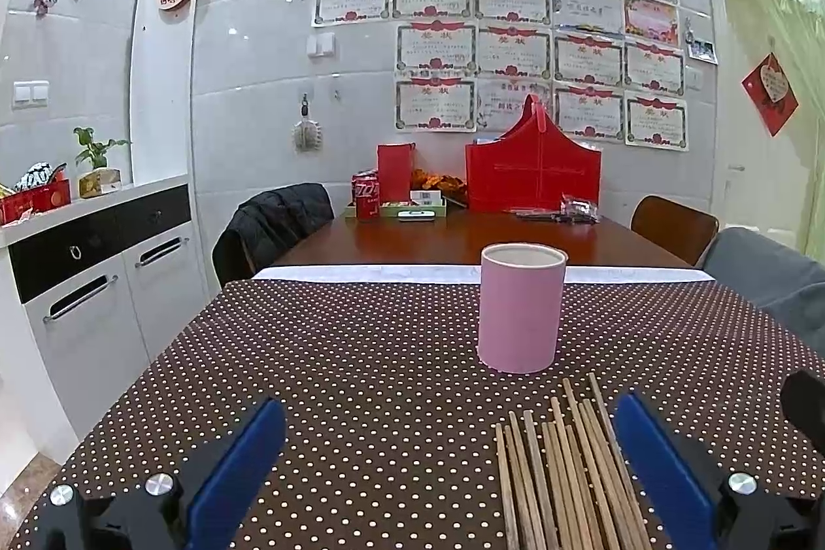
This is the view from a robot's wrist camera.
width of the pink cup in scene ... 8 centimetres
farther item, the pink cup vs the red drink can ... the red drink can
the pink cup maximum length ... 13 centimetres
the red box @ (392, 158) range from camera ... 120 centimetres
